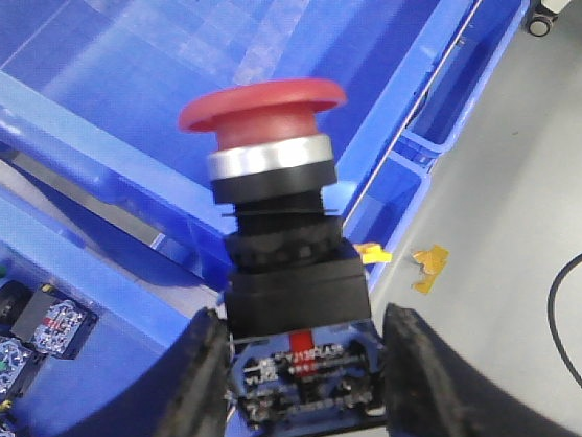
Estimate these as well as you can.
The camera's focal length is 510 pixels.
### Measure longest side of the red button.
40 mm

### For a two-finger grasp, how wide is the red button?
13 mm

### For this image, determine the depth of the red button.
115 mm

### What depth would a depth sensor at the camera report for the blue box?
247 mm

### How far apart are the blue box at (102, 156) and the red button at (264, 110) in real space, point to point?
158 mm

